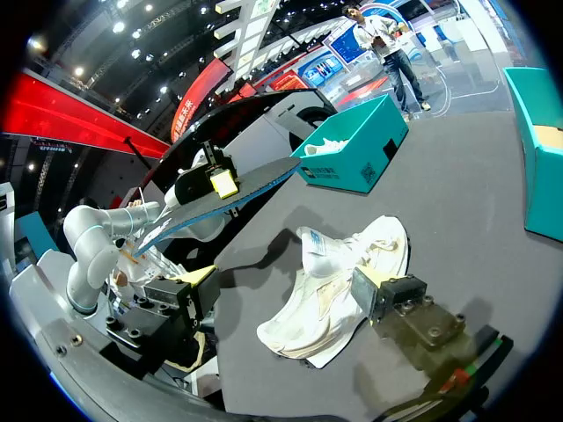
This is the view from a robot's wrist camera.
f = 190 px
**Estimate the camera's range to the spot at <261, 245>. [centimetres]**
68.4 centimetres.

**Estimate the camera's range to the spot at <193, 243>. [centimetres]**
250.4 centimetres.

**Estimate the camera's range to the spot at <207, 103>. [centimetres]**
500.6 centimetres.

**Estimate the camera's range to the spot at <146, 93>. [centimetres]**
366.6 centimetres.

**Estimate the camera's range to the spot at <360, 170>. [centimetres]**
42.9 centimetres.

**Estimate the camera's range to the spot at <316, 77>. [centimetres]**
543.3 centimetres.

